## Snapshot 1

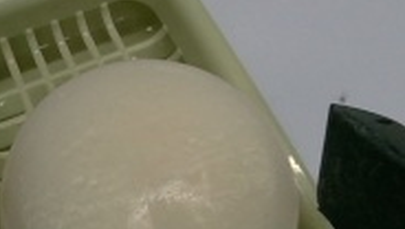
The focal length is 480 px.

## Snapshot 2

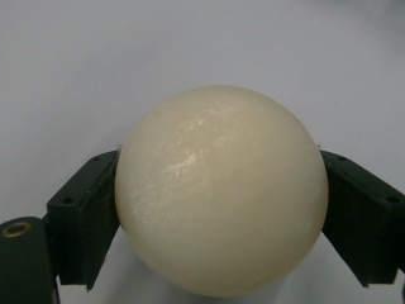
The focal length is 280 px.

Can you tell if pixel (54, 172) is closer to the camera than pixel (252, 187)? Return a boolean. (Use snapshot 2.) false
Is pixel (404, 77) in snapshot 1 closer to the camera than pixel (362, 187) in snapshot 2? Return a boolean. false
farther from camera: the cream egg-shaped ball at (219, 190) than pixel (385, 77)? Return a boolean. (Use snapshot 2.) false
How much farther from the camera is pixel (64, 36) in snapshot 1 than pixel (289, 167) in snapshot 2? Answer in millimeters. 78mm
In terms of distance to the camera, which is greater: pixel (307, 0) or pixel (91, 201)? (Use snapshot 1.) pixel (307, 0)
